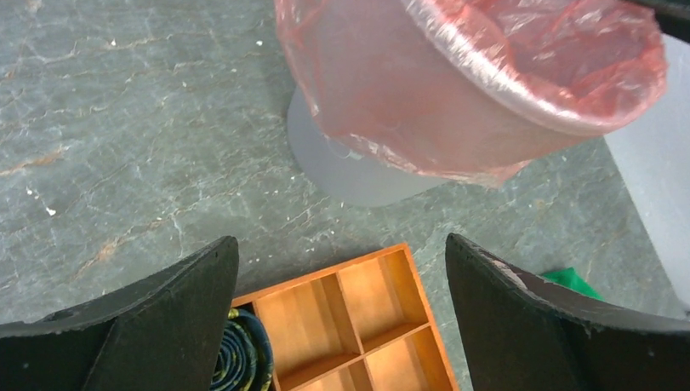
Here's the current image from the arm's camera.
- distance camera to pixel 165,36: 407 millimetres
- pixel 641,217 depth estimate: 682 millimetres
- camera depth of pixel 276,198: 403 millimetres
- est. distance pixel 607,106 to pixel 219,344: 238 millimetres
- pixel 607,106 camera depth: 212 millimetres
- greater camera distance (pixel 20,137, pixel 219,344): Pixel 20,137
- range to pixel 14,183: 313 millimetres
